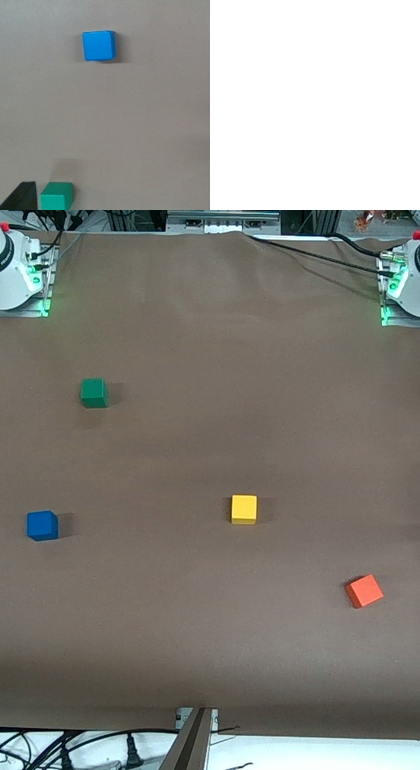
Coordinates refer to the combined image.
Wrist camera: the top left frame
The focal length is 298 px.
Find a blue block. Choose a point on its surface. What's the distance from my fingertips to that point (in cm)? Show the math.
Where the fingertips would meet: pixel (127, 191), depth ≈ 16.4 cm
Blue block: pixel (99, 45), depth ≈ 51.0 cm
Ahead = object depth − fingertip depth = 51.0 − 16.4 = 34.6 cm
Right of the fingertips ≈ -7.1 cm
Down from the fingertips ≈ -12.4 cm
Straight-line distance = √(ahead² + right² + down²) = √(34.6² + (-7.1)² + (-12.4)²) = 37.4 cm
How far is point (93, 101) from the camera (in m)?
0.582
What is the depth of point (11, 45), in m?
0.568
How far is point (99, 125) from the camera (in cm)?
59.0
